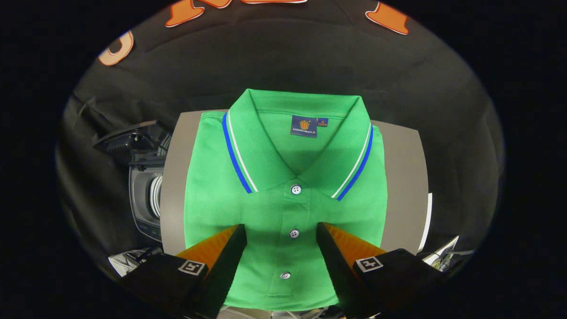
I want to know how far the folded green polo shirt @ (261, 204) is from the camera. approximately 15.1 cm
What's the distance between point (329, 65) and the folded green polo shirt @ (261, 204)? approximately 53.1 cm
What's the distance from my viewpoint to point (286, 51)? approximately 36.8 cm
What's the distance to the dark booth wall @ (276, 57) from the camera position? approximately 39.3 cm
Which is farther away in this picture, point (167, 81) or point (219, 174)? point (167, 81)
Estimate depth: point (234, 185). approximately 15.9 cm
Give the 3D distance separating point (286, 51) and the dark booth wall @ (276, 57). approximately 4.2 cm
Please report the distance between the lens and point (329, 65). approximately 42.2 cm
